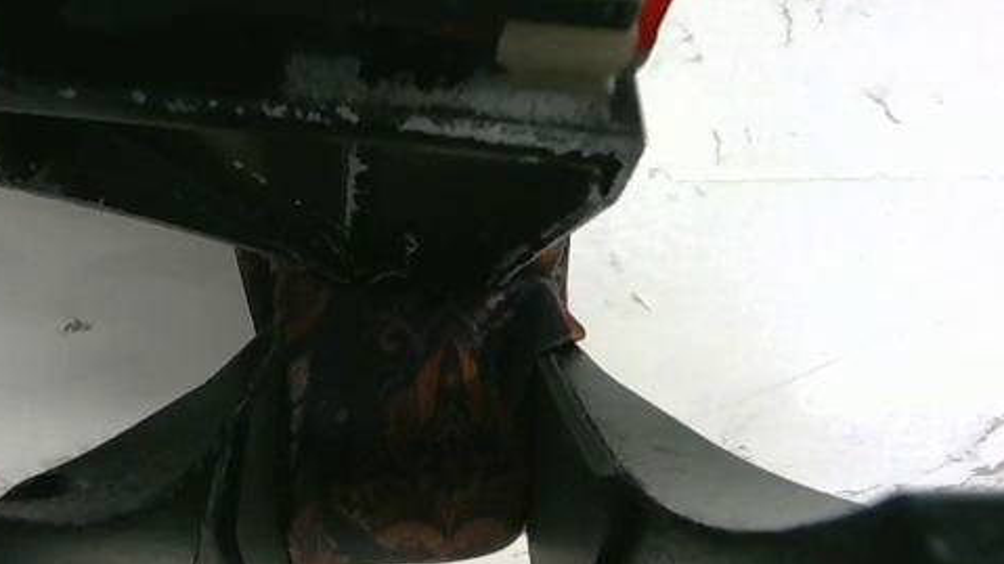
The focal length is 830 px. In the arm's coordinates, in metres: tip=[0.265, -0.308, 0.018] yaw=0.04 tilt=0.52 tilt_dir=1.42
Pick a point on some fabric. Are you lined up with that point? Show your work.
Fabric: pixel (409, 382)
Spot straight below the gripper: (409, 322)
Gap right in the picture ≈ -0.003 m
Gap up in the picture ≈ 0.009 m, ignoring height (the point only appears below the landing spot because of the viewpoint)
Picture right, in the arm's axes = (cos(yaw), sin(yaw)) = (cos(0.04), sin(0.04)) = (0.999, 0.040)
Picture up, in the arm's axes = (-sin(yaw), cos(yaw)) = (-0.040, 0.999)
Move = gap right × picture right + gap up × picture up = -0.003 × (0.999, 0.040) + 0.009 × (-0.040, 0.999) = (-0.003, 0.009) m
Target = tip + move = (0.265, -0.308) + (-0.003, 0.009) = (0.262, -0.299) m
Length of the move = √((-0.003)² + 0.009²) = 0.009 m
Lined up (within 0.02 m)? 0.009 < 0.02, so yes
